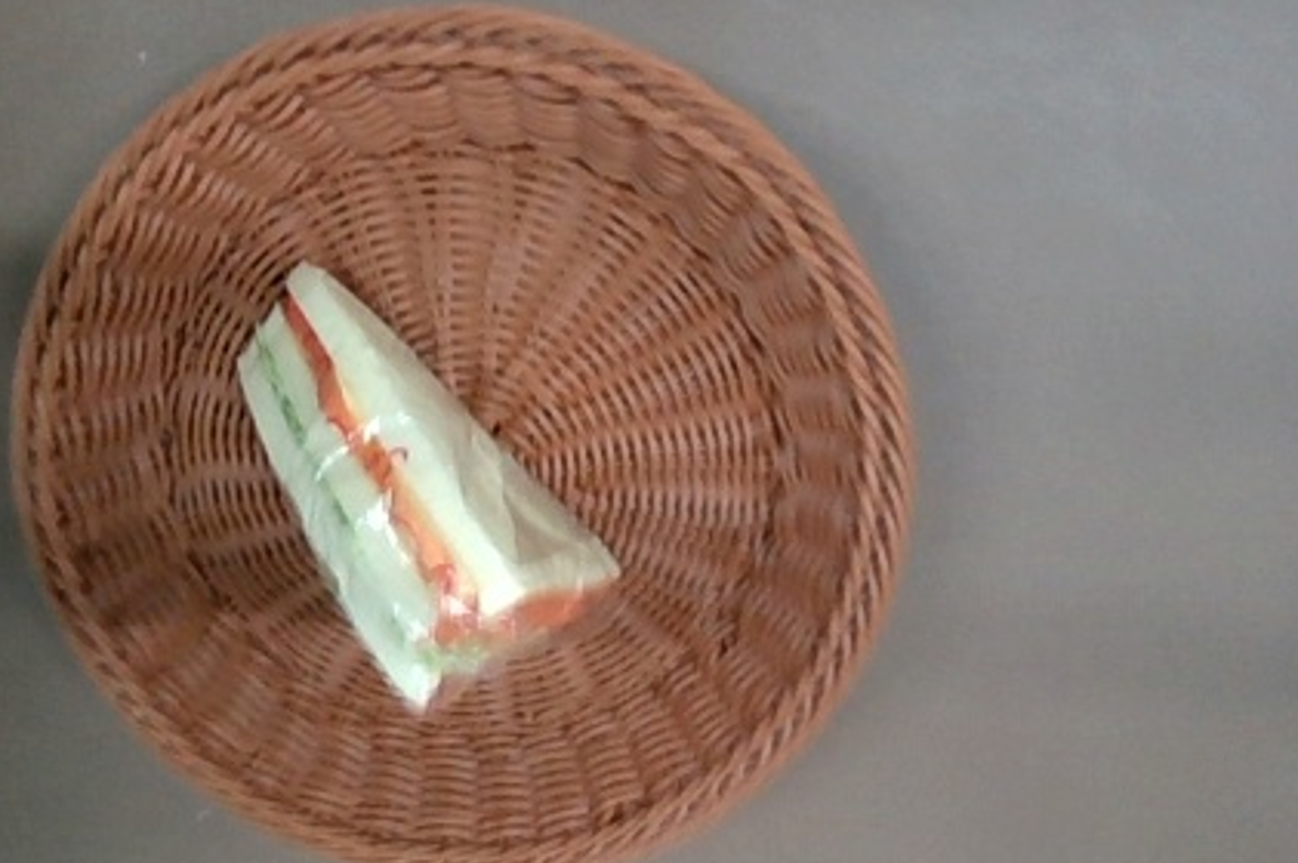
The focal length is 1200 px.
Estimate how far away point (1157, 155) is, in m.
0.40
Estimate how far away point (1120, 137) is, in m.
0.40
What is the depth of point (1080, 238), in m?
0.41
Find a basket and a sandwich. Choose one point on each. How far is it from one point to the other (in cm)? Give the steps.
Basket: at (738, 346), depth ≈ 41.6 cm
Sandwich: at (414, 485), depth ≈ 34.3 cm
Gap across the image ≈ 11.7 cm
Depth gap = 41.6 − 34.3 = 7.3 cm
Total distance = √(gap across the image² + depth gap²) = √(11.7² + 7.3²) = 13.8 cm
